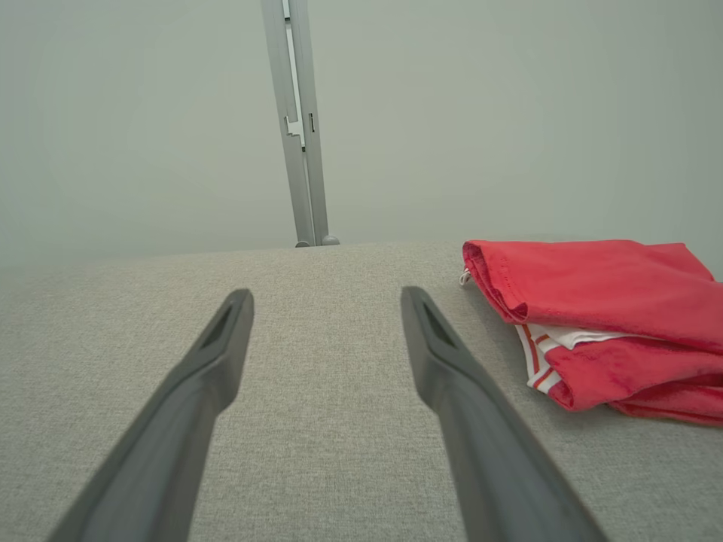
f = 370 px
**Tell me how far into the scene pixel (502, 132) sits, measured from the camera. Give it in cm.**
76.0

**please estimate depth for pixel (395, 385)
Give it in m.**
0.281

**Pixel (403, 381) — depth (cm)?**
28.4

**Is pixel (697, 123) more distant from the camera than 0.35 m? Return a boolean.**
true

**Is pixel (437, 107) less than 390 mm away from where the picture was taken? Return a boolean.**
false

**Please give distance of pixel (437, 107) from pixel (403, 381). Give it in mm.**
608

